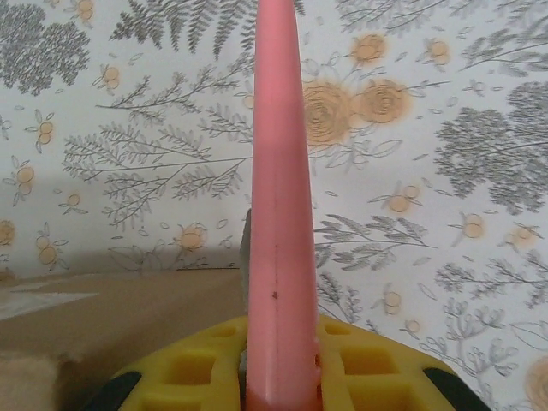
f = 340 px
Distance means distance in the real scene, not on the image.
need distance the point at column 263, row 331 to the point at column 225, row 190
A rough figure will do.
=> 172 mm.
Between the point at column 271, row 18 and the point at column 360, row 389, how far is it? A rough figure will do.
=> 82 mm.
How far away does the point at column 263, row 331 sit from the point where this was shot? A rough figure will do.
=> 59 mm.
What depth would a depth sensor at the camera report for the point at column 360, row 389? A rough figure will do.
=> 60 mm.
